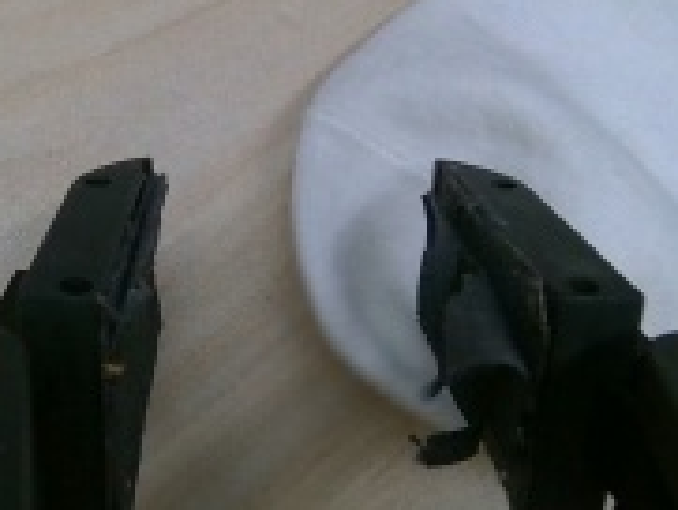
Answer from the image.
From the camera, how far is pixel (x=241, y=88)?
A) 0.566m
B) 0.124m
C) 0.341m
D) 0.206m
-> B
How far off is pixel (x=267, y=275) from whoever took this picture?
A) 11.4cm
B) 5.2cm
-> A
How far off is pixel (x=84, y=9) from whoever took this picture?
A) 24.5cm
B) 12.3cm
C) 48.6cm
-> B
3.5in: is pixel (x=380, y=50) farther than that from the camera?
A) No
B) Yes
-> B
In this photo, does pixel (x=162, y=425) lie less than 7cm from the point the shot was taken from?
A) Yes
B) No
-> B
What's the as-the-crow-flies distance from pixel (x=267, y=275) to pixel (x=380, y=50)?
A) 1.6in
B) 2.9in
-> A
